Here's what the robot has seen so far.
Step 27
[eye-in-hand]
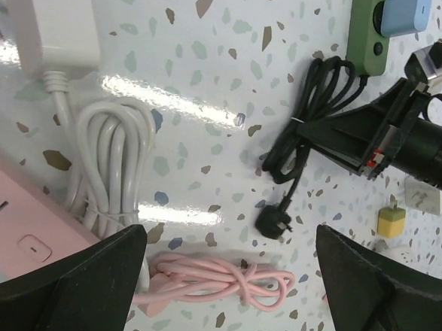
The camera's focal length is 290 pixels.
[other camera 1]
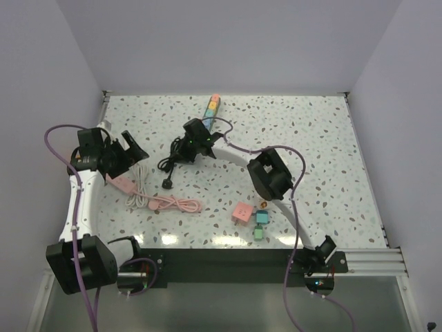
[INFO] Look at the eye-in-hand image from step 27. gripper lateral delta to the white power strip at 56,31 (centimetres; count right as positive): -9.6
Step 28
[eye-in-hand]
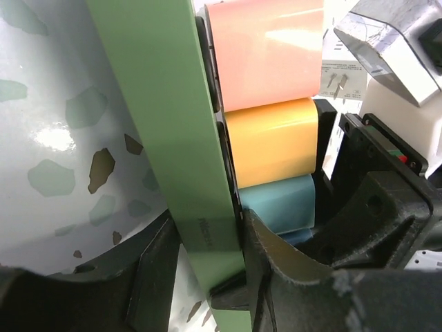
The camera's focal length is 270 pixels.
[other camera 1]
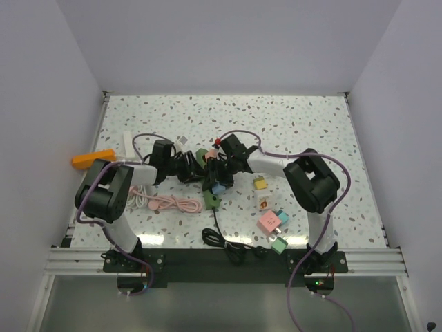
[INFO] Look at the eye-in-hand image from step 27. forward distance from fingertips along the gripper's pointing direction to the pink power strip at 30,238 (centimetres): 1.1
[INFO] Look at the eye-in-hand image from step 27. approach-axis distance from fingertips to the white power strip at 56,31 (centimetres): 8.8
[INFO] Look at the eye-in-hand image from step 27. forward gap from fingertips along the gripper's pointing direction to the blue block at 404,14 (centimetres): 27.6
